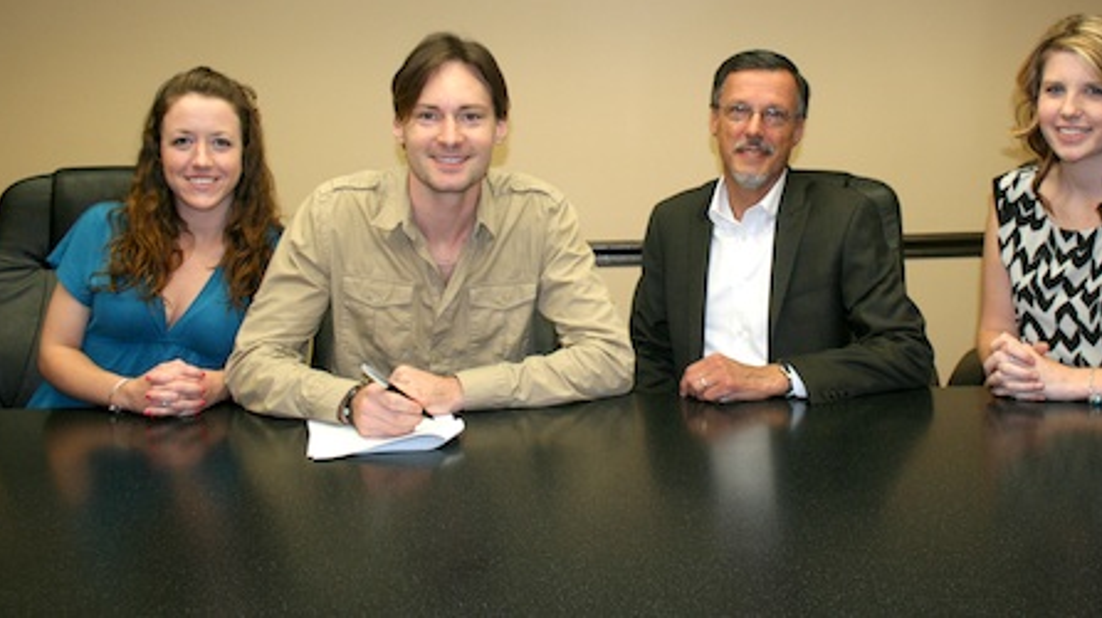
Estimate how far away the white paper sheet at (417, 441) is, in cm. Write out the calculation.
Edges: (306, 442), (459, 435)
Actual size: about 22.8 cm
Size in pixels = sqrt((459 - 306)^2 + (442 - 435)^2) = 153 px
Focal length: about 1080 px
Distance = focal length * actual size / size in pixels = 1080 * 22.8 / 153 = 160.9 cm
